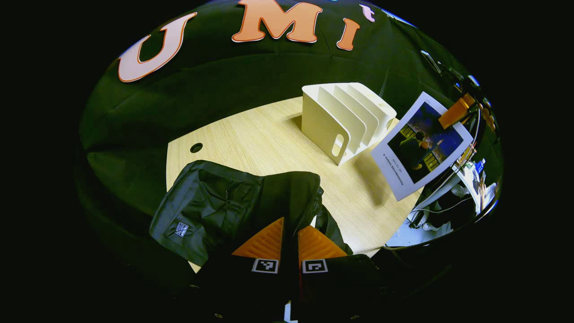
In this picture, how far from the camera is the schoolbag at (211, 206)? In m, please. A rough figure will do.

The depth is 0.28 meters.

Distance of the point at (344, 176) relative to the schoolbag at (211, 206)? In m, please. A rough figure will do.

approx 0.38 meters

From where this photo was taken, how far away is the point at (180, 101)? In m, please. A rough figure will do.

Estimated at 0.38 meters.

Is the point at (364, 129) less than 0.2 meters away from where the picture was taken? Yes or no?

no

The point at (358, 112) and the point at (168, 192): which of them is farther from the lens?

The point at (358, 112) sits farther back.

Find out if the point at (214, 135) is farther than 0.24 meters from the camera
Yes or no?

yes

